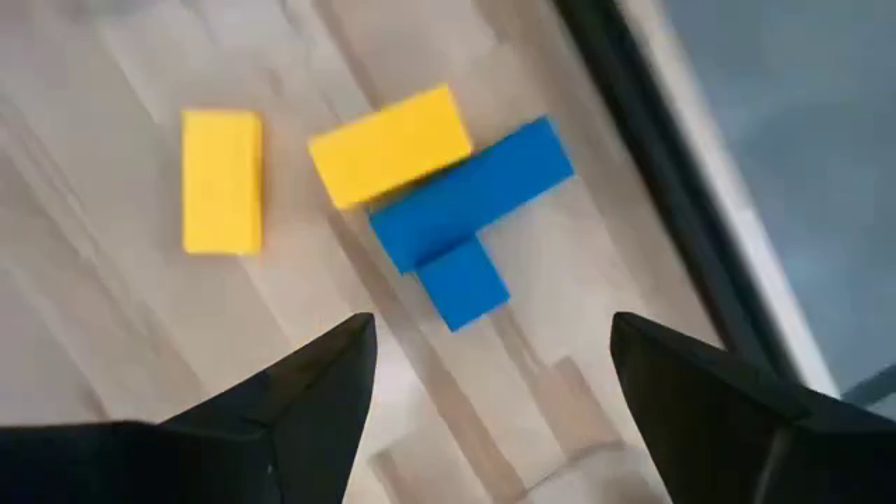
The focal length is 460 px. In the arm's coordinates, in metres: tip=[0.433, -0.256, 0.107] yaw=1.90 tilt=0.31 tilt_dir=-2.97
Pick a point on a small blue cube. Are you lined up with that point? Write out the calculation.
Small blue cube: pixel (461, 284)
Where the gripper would land: (473, 287)
Offset right in the picture ≈ -0.005 m
Offset up in the picture ≈ 0.002 m
Picture right, in the arm's axes = (cos(yaw), sin(yaw)) = (cos(1.90), sin(1.90)) = (-0.323, 0.946)
Picture up, in the arm's axes = (-sin(yaw), cos(yaw)) = (-0.946, -0.323)
Move = offset right × picture right + offset up × picture up = -0.005 × (-0.323, 0.946) + 0.002 × (-0.946, -0.323) = (0.000, -0.005) m
Goal = tip + move = (0.433, -0.256) + (0.000, -0.005) = (0.433, -0.261) m
Distance to move = √(0.000² + (-0.005)²) = 0.005 m
Lined up (within 0.02 m)? 0.005 < 0.02, so yes
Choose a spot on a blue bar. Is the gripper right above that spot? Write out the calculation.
Blue bar: pixel (475, 189)
Where the gripper would land: (473, 287)
Offset right in the picture ≈ 0.002 m
Offset up in the picture ≈ 0.042 m
Picture right, in the arm's axes = (cos(yaw), sin(yaw)) = (cos(1.90), sin(1.90)) = (-0.323, 0.946)
Picture up, in the arm's axes = (-sin(yaw), cos(yaw)) = (-0.946, -0.323)
Move = offset right × picture right + offset up × picture up = 0.002 × (-0.323, 0.946) + 0.042 × (-0.946, -0.323) = (-0.040, -0.012) m
Goal = tip + move = (0.433, -0.256) + (-0.040, -0.012) = (0.393, -0.268) m
Distance to move = √((-0.040)² + (-0.012)²) = 0.042 m
Lined up (within 0.02 m)? 0.042 ≥ 0.02, so no
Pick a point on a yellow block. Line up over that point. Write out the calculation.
Yellow block: pixel (389, 144)
Where the gripper would land: (473, 287)
Offset right in the picture ≈ -0.034 m
Offset up in the picture ≈ 0.058 m
Picture right, in the arm's axes = (cos(yaw), sin(yaw)) = (cos(1.90), sin(1.90)) = (-0.323, 0.946)
Picture up, in the arm's axes = (-sin(yaw), cos(yaw)) = (-0.946, -0.323)
Move = offset right × picture right + offset up × picture up = -0.034 × (-0.323, 0.946) + 0.058 × (-0.946, -0.323) = (-0.044, -0.051) m
Goal = tip + move = (0.433, -0.256) + (-0.044, -0.051) = (0.389, -0.307) m
Distance to move = √((-0.044)² + (-0.051)²) = 0.067 m
Lined up already (within 0.02 m)? 0.067 ≥ 0.02, so no
